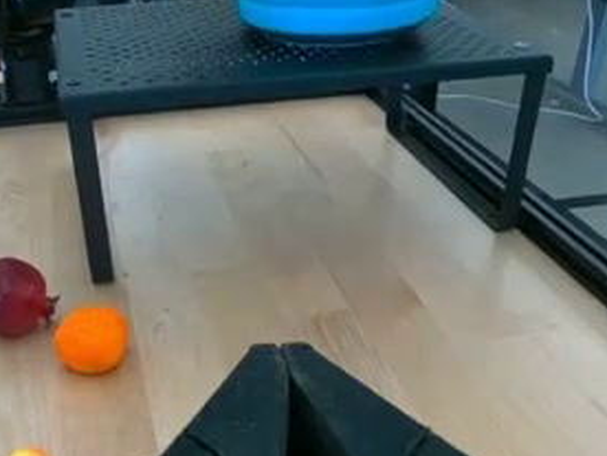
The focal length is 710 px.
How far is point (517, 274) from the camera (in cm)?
48.9
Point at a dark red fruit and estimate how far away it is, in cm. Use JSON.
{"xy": [12, 302], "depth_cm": 42.3}
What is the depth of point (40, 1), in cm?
66.9
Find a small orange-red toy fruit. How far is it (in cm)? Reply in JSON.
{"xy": [95, 331], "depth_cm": 40.5}
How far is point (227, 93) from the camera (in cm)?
43.5
